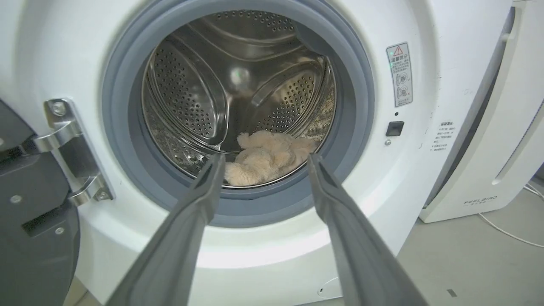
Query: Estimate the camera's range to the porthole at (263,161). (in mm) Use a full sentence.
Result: The distance between the lens and the porthole at (263,161) is 491 mm.
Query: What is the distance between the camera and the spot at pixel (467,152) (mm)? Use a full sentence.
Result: The distance from the camera to the spot at pixel (467,152) is 561 mm.
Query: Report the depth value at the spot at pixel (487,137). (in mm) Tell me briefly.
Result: The spot at pixel (487,137) sits 517 mm from the camera.
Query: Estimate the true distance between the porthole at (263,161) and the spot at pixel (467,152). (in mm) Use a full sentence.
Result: Between the porthole at (263,161) and the spot at pixel (467,152), the distance is 575 mm.
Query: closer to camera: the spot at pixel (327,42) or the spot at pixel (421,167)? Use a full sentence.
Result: In the comparison between the spot at pixel (327,42) and the spot at pixel (421,167), the closer to the camera is the spot at pixel (327,42).
